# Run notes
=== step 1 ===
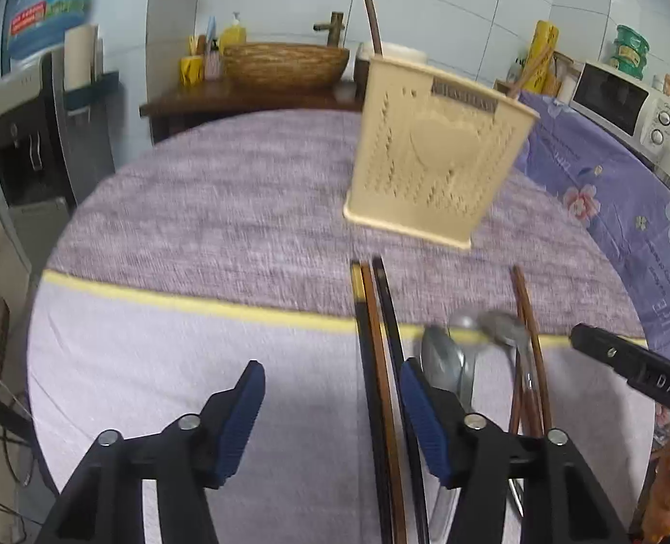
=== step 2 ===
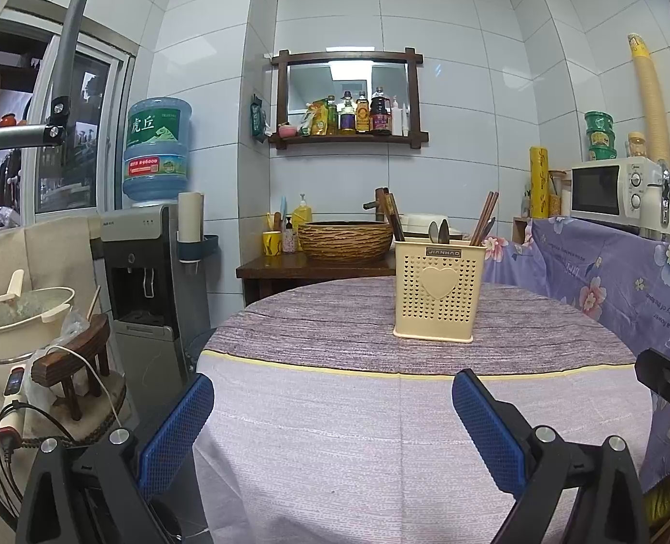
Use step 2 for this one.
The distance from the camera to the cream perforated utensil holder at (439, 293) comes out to 16.9 in.
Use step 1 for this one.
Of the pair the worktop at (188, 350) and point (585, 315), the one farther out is point (585, 315).
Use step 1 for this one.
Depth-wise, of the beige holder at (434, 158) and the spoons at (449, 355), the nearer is the spoons.
